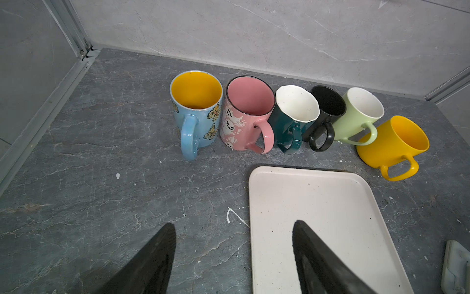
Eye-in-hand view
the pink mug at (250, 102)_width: 77 mm
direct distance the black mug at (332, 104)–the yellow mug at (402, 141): 141 mm
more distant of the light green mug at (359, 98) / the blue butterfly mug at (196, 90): the light green mug
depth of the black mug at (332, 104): 368 mm
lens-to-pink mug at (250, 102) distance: 331 mm
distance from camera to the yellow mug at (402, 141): 318 mm
